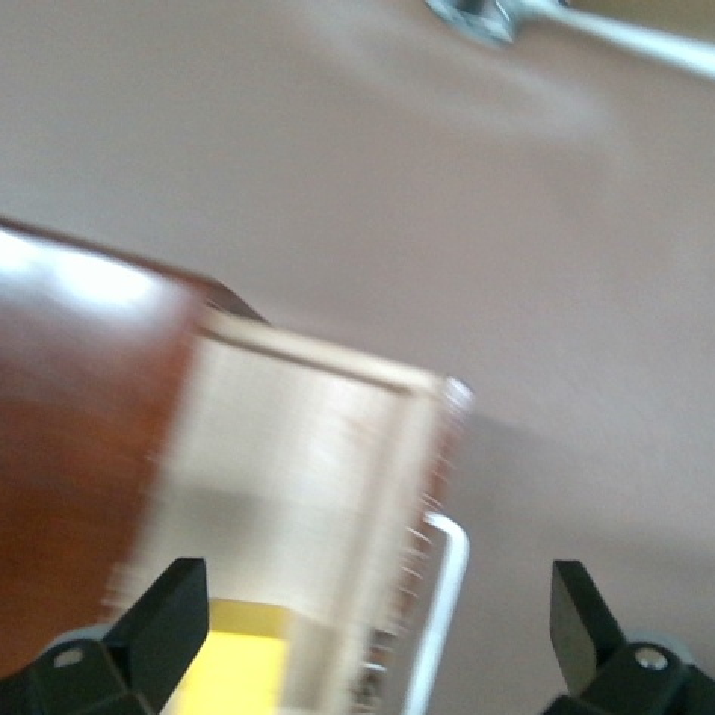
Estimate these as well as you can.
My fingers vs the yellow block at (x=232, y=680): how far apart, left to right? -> Left 3.5 inches
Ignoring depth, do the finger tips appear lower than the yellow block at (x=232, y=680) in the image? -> No
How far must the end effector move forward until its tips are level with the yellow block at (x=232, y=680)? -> 5.4 inches
